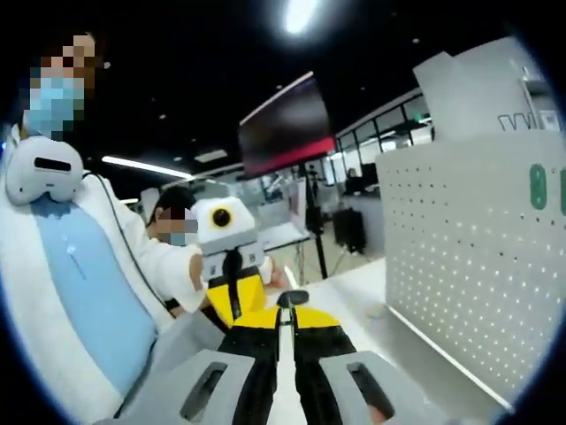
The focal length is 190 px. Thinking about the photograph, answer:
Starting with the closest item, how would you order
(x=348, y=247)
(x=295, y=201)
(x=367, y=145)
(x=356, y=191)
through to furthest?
(x=295, y=201) → (x=348, y=247) → (x=356, y=191) → (x=367, y=145)

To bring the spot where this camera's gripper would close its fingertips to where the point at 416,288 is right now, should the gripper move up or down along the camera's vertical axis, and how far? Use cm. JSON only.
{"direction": "down", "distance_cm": 8.0}

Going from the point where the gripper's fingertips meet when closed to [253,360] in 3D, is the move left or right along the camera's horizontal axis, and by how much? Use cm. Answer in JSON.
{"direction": "left", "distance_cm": 2.3}

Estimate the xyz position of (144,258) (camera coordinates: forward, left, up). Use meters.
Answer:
(0.302, 0.294, -0.080)

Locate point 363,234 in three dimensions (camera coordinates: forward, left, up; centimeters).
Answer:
(254.8, -112.0, -21.4)

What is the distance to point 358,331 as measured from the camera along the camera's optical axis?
35.3 cm

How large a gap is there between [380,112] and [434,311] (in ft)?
14.889

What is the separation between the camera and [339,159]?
5.026 metres

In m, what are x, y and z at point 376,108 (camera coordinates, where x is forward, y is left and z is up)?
(3.424, -2.079, 2.564)

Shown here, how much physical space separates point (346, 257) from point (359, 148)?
336.3cm

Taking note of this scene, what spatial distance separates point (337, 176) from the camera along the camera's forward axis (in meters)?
5.121

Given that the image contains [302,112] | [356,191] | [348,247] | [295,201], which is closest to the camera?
[302,112]

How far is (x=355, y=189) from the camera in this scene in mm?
2793

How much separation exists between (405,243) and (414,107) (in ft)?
12.321

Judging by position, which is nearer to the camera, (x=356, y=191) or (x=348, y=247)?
(x=348, y=247)

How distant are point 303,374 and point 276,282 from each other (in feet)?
0.715

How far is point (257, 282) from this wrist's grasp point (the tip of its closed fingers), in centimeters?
4.7

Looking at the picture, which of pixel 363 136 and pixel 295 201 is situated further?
pixel 363 136

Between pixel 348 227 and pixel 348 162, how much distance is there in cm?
315.8

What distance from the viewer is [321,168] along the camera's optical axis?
533.1 centimetres

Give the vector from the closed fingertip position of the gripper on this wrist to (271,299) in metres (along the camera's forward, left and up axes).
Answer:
(0.444, 0.061, -0.207)

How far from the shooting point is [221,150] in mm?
4383

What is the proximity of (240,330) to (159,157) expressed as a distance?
15.532ft

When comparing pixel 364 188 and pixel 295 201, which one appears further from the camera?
pixel 364 188

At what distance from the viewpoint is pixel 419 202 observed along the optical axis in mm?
254

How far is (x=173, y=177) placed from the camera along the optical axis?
456.5 cm

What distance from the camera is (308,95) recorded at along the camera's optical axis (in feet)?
1.970
